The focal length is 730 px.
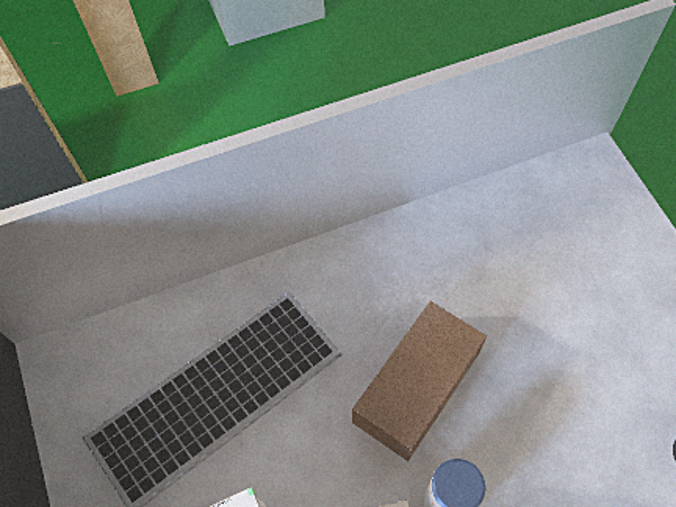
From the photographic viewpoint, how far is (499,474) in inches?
39.04

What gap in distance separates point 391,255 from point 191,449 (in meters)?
0.42

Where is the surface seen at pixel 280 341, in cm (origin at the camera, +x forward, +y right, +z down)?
(107.5, -8.4, 13.1)

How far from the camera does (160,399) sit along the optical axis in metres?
1.04

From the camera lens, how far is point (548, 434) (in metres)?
1.02

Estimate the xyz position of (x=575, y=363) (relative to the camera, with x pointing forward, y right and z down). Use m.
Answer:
(1.063, 0.353, 0.165)

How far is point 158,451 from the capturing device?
1.01m

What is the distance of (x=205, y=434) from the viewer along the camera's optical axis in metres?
1.01

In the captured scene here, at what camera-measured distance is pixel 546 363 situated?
1.06 m

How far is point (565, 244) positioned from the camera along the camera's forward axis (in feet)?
3.80

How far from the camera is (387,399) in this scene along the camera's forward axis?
973mm

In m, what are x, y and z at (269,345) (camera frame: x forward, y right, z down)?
(1.073, -0.100, 0.136)

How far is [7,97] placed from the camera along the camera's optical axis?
1668 mm
